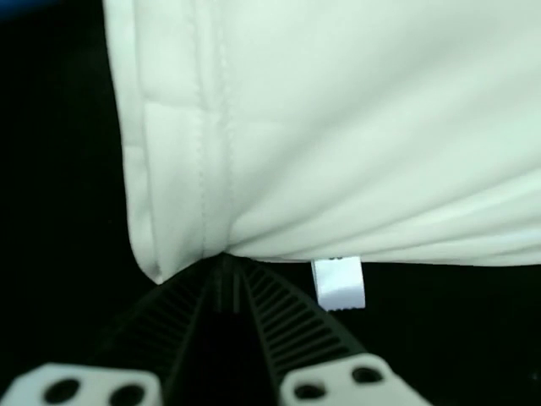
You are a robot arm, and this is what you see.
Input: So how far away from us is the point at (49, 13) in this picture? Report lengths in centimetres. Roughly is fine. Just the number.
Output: 10
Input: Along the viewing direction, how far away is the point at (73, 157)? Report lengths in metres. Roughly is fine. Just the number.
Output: 0.11
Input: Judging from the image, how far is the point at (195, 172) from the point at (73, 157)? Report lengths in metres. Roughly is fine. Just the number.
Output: 0.04
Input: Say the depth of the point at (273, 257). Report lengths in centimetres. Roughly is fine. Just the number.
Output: 15
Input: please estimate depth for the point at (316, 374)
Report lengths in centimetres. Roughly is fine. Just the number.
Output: 9
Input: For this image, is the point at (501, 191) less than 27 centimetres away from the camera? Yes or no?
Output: Yes.
